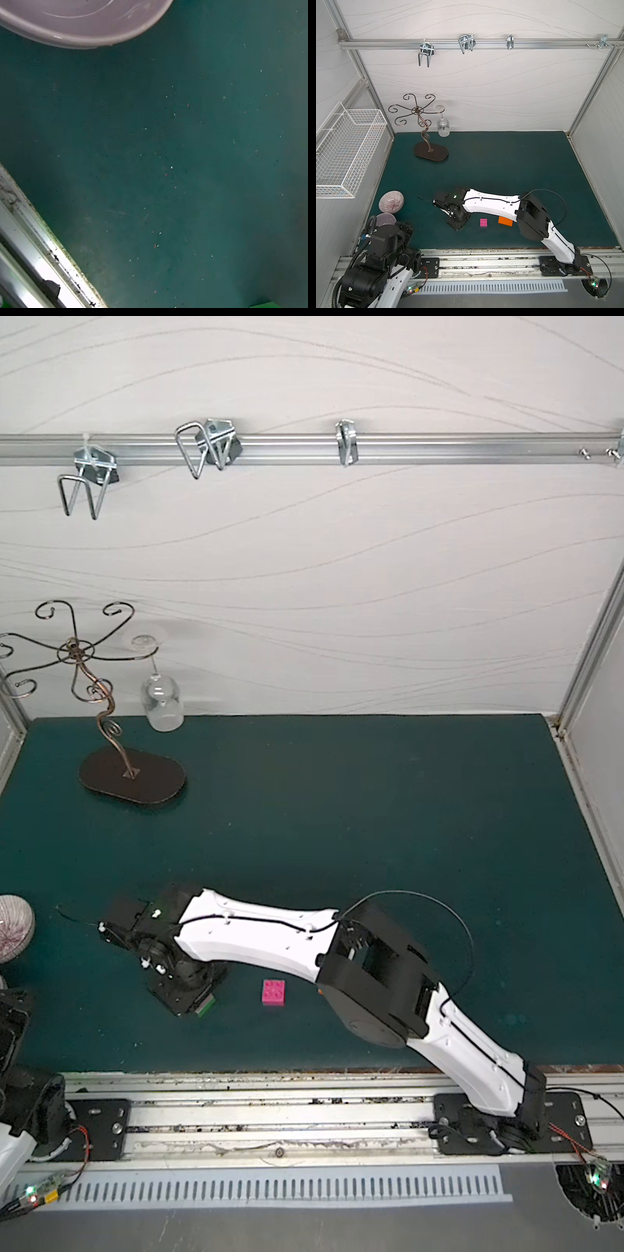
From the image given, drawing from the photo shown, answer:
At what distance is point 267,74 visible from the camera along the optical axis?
28.4 centimetres

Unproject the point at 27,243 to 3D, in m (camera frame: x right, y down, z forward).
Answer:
(-0.071, 0.051, 0.221)

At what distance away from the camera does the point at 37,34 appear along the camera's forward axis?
155 millimetres

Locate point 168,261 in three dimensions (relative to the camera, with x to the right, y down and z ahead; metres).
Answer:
(0.013, 0.078, 0.252)

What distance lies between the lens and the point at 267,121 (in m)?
0.287

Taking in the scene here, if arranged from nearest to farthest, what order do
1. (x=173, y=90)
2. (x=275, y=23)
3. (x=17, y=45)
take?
(x=17, y=45) → (x=173, y=90) → (x=275, y=23)

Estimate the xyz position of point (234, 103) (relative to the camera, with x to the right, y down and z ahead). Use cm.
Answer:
(7.0, -4.1, 27.1)

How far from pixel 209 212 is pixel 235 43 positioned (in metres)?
0.137

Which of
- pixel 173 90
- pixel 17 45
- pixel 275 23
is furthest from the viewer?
pixel 275 23

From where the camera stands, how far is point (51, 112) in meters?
0.217

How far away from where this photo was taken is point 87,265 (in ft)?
0.755

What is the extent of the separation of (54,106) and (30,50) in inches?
1.24

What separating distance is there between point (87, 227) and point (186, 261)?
3.21 inches

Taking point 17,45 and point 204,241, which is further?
point 204,241

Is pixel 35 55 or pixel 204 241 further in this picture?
pixel 204 241

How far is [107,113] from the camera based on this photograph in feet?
0.751

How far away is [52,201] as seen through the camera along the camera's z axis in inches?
8.71

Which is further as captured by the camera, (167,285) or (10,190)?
(167,285)

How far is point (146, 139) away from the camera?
0.241m

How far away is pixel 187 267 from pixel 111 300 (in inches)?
2.32

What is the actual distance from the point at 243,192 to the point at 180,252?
7.4 cm

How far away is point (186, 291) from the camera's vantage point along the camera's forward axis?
26.0 cm

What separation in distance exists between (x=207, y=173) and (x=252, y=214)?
64 mm
